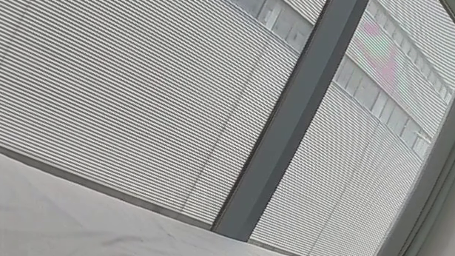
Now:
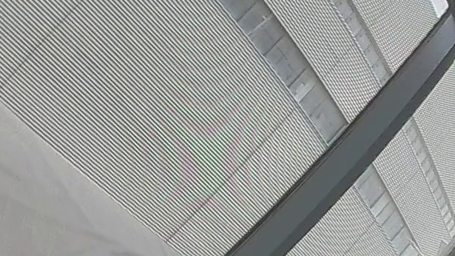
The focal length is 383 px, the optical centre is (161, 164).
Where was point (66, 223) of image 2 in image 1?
[58, 230]
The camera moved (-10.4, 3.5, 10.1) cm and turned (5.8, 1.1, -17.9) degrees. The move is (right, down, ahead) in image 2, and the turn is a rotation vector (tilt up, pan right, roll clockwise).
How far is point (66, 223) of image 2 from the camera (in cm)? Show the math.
Match in image 1: (58, 230)
Lens distortion: small
Corrected for the turn = (58, 230) rotated by (-5.8, -1.1, 17.9) degrees = (26, 233)
Disparity in x = 26 - 66 = -40 px
Pixels from centre = 26 - 161 = -135 px
Depth = (focal length × move right - pixels from centre × move ahead) / disparity = (383 × (-10.4) - (-135) × 10.1) / (-40) = (-3983.2 - (-1363.5)) / (-40) = -2619.7 / (-40) = 65.5 cm
